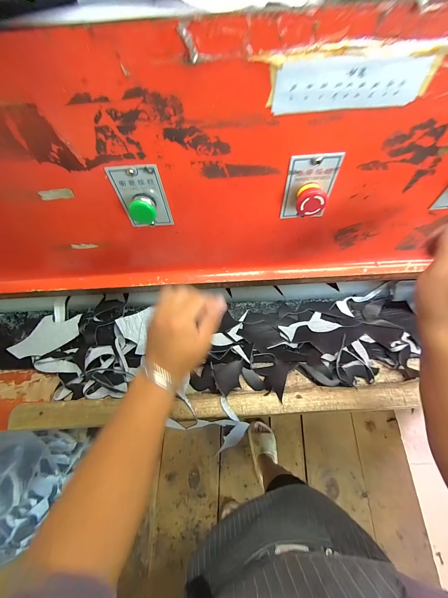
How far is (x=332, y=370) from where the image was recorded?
43.9 centimetres

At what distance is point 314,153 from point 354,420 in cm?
129.4

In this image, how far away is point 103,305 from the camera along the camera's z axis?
53.0cm

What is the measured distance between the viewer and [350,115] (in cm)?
24.2

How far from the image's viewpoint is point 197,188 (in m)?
0.31

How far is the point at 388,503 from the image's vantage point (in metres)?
1.03

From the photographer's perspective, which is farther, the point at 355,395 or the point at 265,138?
the point at 355,395

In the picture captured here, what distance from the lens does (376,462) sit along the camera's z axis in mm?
1104

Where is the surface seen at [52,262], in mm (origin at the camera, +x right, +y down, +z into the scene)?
(-448, -96, 637)

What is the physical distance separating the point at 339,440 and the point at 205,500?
0.66 m

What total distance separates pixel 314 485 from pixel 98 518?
1.13m

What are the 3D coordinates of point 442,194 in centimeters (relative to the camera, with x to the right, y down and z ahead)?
(29.2, -14.0, 32.6)

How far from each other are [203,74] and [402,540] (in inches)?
60.89

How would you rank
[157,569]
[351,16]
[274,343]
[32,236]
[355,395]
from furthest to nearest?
[157,569] → [32,236] → [274,343] → [355,395] → [351,16]

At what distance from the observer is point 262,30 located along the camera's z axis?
18.8 centimetres

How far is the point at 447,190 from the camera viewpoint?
321 millimetres

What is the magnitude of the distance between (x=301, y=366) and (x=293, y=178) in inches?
12.46

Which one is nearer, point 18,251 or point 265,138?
point 265,138

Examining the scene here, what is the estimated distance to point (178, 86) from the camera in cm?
21.6

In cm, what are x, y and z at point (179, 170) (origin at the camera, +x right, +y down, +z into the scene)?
(-5.2, -15.1, 28.7)

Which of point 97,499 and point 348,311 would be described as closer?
point 97,499

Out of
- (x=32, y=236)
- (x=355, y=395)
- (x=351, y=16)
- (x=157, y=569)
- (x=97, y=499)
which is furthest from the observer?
(x=157, y=569)

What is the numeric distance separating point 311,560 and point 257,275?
1.200 feet
